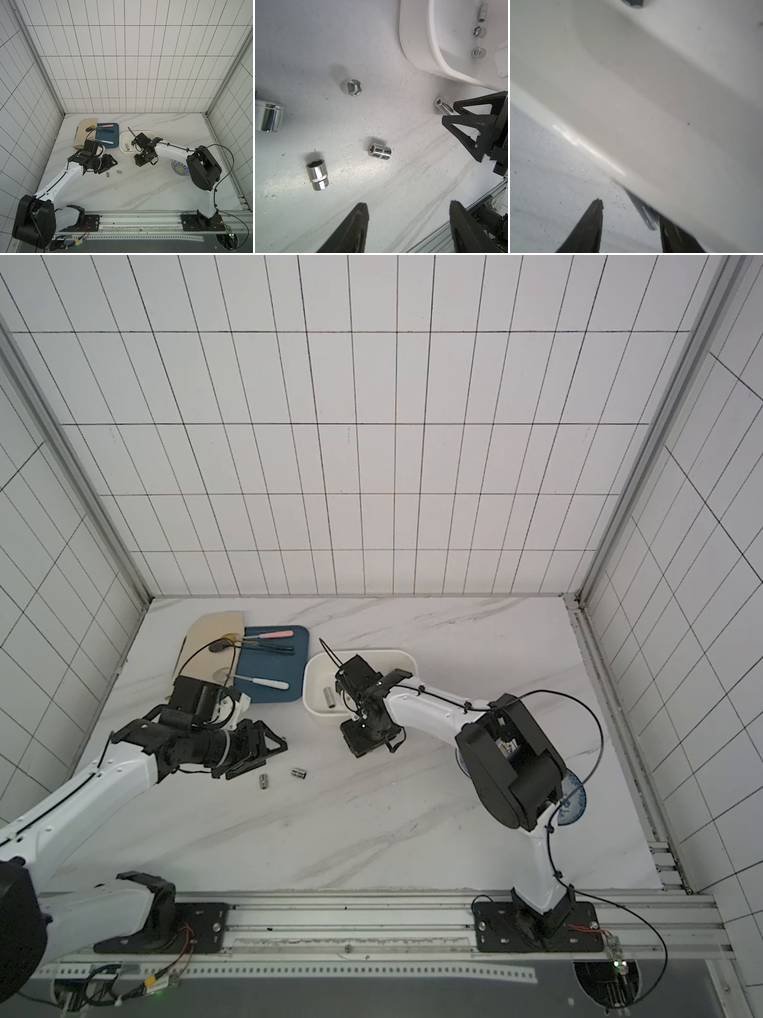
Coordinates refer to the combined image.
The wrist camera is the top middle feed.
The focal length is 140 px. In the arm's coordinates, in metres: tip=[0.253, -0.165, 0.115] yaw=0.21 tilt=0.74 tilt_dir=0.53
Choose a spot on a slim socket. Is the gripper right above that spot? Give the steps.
Slim socket: pixel (442, 106)
Spot straight below the gripper: (348, 154)
Error right in the image ≈ 0.159 m
Error up in the image ≈ 0.041 m
Image right, in the arm's axes = (cos(yaw), sin(yaw)) = (cos(0.21), sin(0.21)) = (0.978, 0.208)
Image up, in the arm's axes = (-sin(yaw), cos(yaw)) = (-0.208, 0.978)
Move = error right × image right + error up × image up = 0.159 × (0.978, 0.208) + 0.041 × (-0.208, 0.978) = (0.147, 0.073) m
Goal = tip + move = (0.253, -0.165) + (0.147, 0.073) = (0.400, -0.092) m
Distance to move = √(0.147² + 0.073²) = 0.164 m
Lined up (within 0.02 m)? 0.164 ≥ 0.02, so no
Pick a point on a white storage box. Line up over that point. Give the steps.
White storage box: pixel (414, 44)
Spot straight below the gripper: (348, 154)
Error right in the image ≈ 0.067 m
Error up in the image ≈ 0.113 m
Image right, in the arm's axes = (cos(yaw), sin(yaw)) = (cos(0.21), sin(0.21)) = (0.978, 0.208)
Image up, in the arm's axes = (-sin(yaw), cos(yaw)) = (-0.208, 0.978)
Move = error right × image right + error up × image up = 0.067 × (0.978, 0.208) + 0.113 × (-0.208, 0.978) = (0.042, 0.124) m
Goal = tip + move = (0.253, -0.165) + (0.042, 0.124) = (0.295, -0.041) m
Distance to move = √(0.042² + 0.124²) = 0.131 m
Lined up already (within 0.02 m)? 0.131 ≥ 0.02, so no
